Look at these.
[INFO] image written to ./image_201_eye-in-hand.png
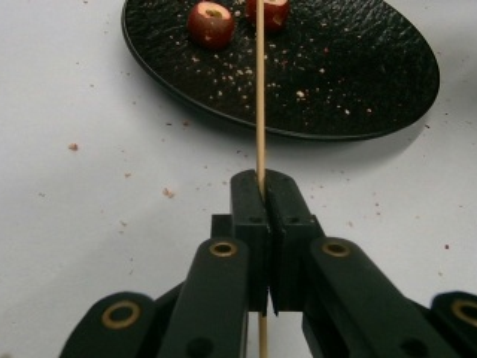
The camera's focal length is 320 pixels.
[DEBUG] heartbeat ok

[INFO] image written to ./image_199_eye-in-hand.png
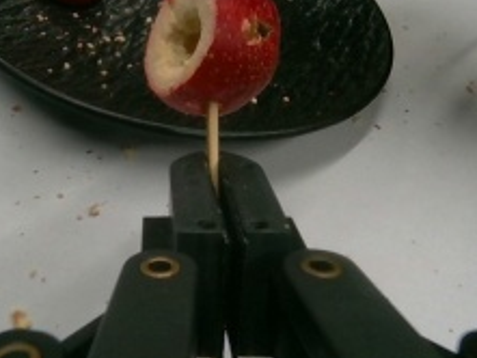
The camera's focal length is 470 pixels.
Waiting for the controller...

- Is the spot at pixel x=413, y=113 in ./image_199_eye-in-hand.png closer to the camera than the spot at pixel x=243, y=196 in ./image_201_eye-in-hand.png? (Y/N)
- N
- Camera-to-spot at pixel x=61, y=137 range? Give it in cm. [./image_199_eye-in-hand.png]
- 16.4 cm
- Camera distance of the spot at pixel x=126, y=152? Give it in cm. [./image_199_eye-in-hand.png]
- 16.8 cm
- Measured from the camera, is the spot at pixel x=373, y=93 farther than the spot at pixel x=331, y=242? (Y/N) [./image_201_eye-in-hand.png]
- Y
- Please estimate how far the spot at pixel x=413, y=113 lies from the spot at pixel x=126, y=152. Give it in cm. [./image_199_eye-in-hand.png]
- 14.3 cm
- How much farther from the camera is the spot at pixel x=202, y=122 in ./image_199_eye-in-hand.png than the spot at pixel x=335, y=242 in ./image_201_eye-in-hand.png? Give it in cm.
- 8.8 cm
